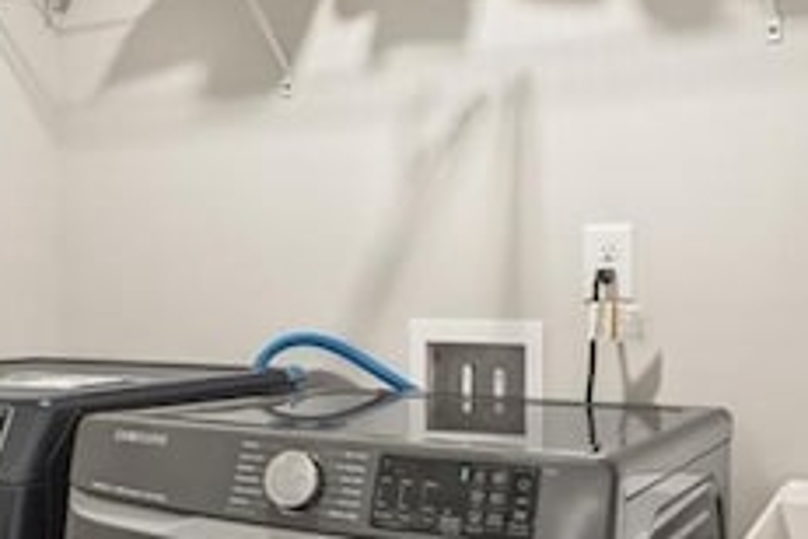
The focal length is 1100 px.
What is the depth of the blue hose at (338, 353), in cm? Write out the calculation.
Edges: (253, 359), (416, 388)
Real size: about 28.8 cm
Size in the image = sqrt((416 - 253)^2 + (388 - 359)^2) = 166 px
Depth = focal length * real size / size in the image = 1100 * 28.8 / 166 = 190.8 cm
